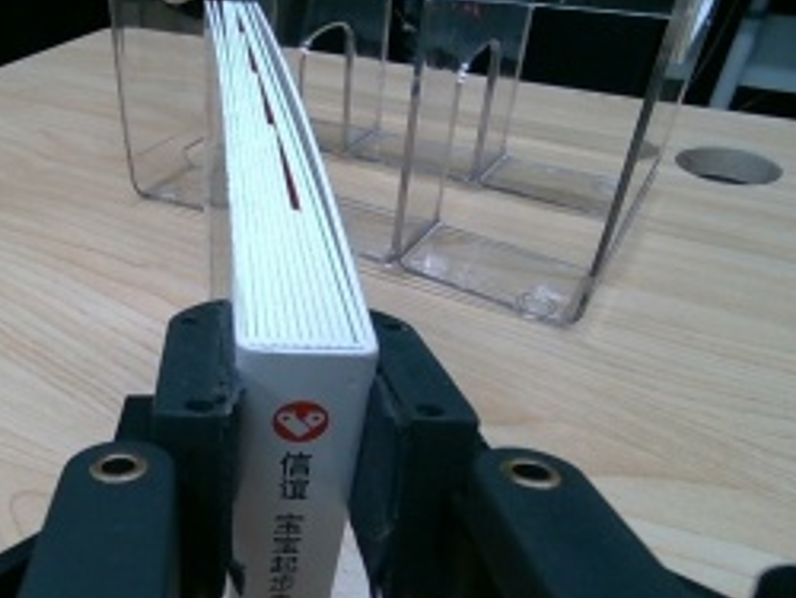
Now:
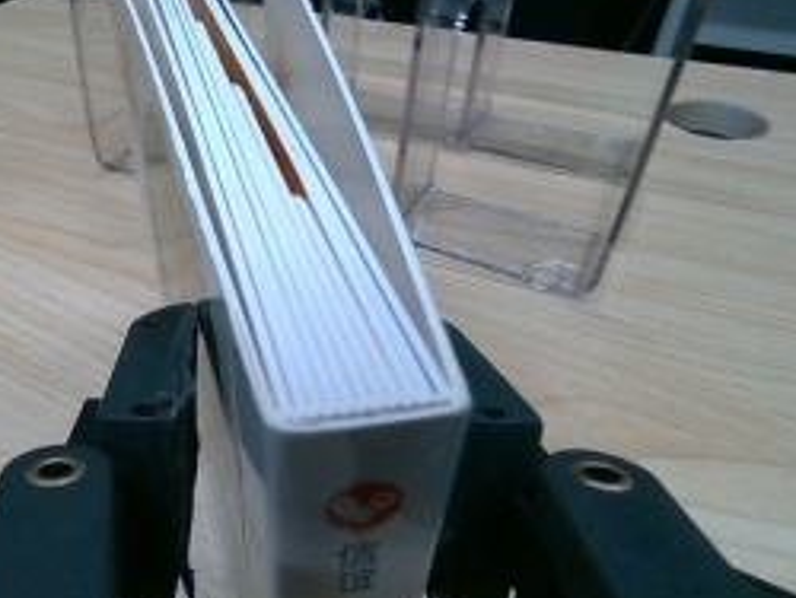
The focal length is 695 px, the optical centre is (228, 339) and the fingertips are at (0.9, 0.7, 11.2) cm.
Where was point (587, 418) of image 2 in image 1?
[557, 436]
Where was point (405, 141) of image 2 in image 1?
[407, 176]
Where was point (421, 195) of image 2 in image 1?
[427, 228]
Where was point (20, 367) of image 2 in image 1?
[48, 369]
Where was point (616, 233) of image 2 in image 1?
[598, 267]
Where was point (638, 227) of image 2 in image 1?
[634, 265]
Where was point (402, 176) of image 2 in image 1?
[404, 209]
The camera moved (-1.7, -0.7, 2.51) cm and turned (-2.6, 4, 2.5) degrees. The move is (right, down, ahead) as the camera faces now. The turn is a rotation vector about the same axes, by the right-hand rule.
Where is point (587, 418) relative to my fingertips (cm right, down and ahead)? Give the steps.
In image 1: (557, 436)
Lens distortion: small
Without the rotation = (557, 436) rotated by (2.6, -4, -2.5) degrees = (501, 389)
Parallax in x = 501 − 587 = -86 px
Pixels from centre = 501 − 228 = 273 px
Depth = (focal length × move right − pixels from centre × move ahead) ÷ parallax = (695 × (-1.7) − 273 × 2.51) ÷ (-86) = (-1181.5 − 685.23) ÷ (-86) = -1866.73 ÷ (-86) = 21.7 cm
Right of the camera ≈ 11.4 cm
Down from the camera ≈ 2.5 cm
From the fingertips = (right, down, depth) − fingertips = (11.4, 2.5, 21.7) − (0.9, 0.7, 11.2) = (10.5, 1.8, 10.5) cm
Would closing now pinch that exact spot? no
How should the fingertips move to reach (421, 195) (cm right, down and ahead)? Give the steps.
In image 1: (427, 228)
Lens distortion: small
Without the rotation = (427, 228) rotated by (2.6, -4, -2.5) degrees = (371, 190)
Parallax in x = 371 − 421 = -50 px
Pixels from centre = 371 − 228 = 143 px
Depth = (focal length × move right − pixels from centre × move ahead) ÷ parallax = (695 × (-1.7) − 143 × 2.51) ÷ (-50) = (-1181.5 − 358.93) ÷ (-50) = -1540.43 ÷ (-50) = 30.8 cm
Right of the camera = (x − centre x) × depth ÷ focal length = (421 − 228) × 30.8 ÷ 695 = 8.6 cm
Down from the camera = (y − centre y) × depth ÷ focal length = (195 − 339) × 30.8 ÷ 695 = -6.4 cm
From the fingertips = (right, down, depth) − fingertips = (8.6, -6.4, 30.8) − (0.9, 0.7, 11.2) = (7.7, -7.1, 19.6) cm
Would closing now pinch that exact spot? no
